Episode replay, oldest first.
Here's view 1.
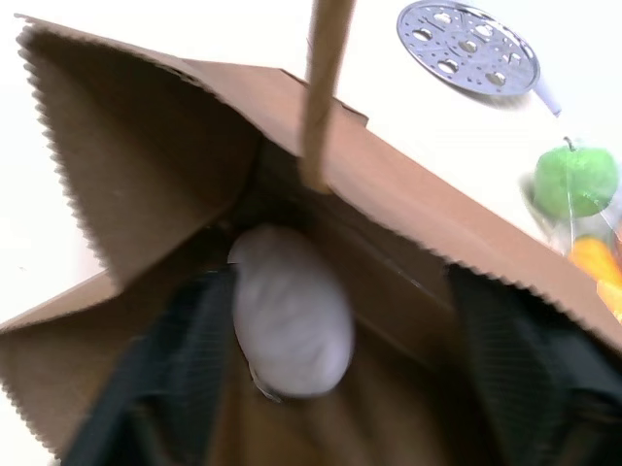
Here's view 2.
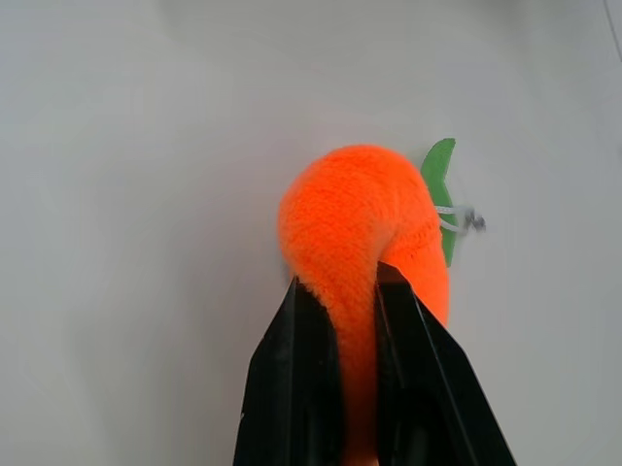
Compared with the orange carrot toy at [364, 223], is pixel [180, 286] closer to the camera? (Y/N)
N
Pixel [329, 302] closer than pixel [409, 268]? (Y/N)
Y
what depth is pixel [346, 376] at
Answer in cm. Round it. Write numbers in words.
Seven centimetres
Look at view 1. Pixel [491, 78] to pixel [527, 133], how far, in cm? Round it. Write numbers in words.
Eight centimetres
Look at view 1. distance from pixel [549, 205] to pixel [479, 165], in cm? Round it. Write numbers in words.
Seven centimetres
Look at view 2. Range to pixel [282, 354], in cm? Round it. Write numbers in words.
Six centimetres
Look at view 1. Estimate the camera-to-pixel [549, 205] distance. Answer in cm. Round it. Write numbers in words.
Thirty-three centimetres
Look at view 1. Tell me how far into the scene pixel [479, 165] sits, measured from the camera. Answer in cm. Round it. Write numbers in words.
Thirty-five centimetres
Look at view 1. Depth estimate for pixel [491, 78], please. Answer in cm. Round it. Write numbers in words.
Forty-two centimetres
